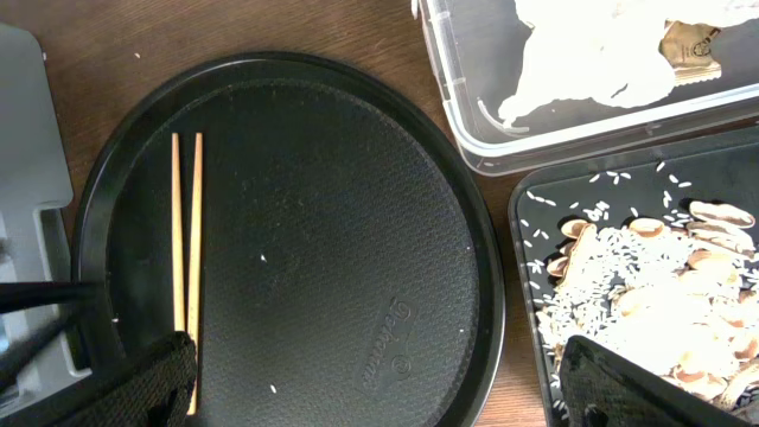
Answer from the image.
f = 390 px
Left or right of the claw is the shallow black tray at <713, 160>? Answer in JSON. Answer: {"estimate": "right"}
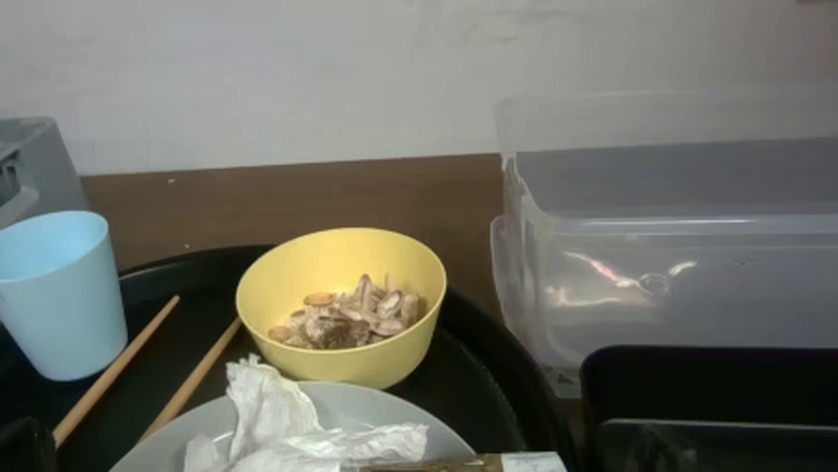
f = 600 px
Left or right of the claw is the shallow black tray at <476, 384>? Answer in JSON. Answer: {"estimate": "right"}
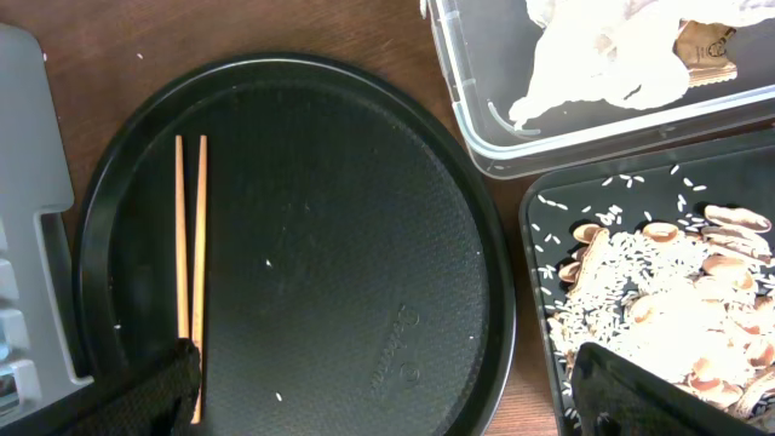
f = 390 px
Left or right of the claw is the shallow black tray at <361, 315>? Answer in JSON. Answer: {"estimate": "left"}
